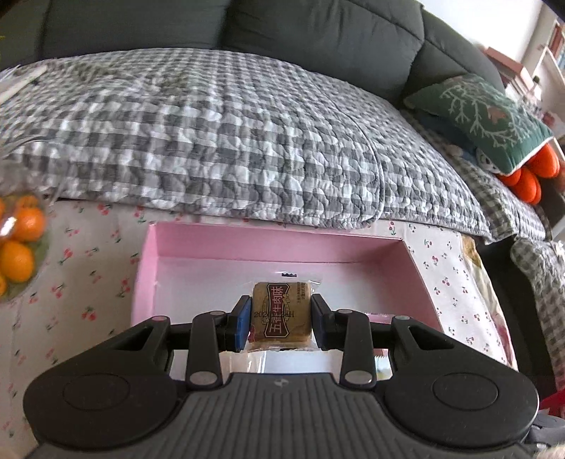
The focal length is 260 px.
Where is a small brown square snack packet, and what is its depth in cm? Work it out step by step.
Position in the image: (281, 322)
Opposite edges: (280, 282), (280, 348)
Apparent span = 348 - 282 = 66 px
Actual span ≈ 3.5 cm
Distance from the camera = focal length · actual span / apparent span = 260 · 3.5 / 66 = 13.8 cm
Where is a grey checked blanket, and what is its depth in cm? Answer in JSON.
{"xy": [197, 131], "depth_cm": 24.6}
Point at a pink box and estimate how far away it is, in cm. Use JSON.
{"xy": [195, 268], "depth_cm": 22.2}
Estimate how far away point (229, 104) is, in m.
0.280
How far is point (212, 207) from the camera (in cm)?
25.2
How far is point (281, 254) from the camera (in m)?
0.244
